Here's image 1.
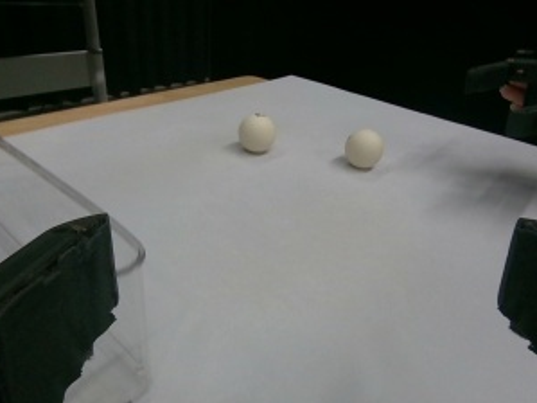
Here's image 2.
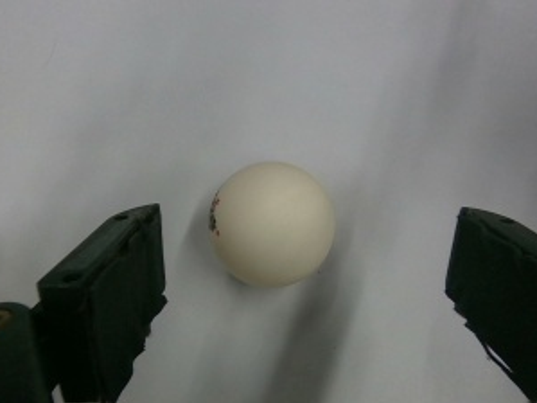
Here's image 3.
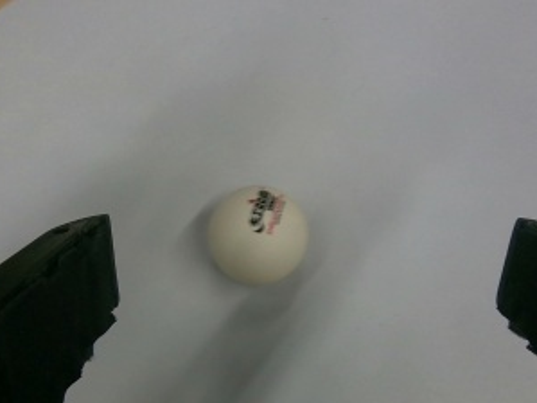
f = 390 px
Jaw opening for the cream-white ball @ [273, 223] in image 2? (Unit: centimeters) 3.7 centimetres
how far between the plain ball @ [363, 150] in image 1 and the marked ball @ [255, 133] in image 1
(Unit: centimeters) 11.1 centimetres
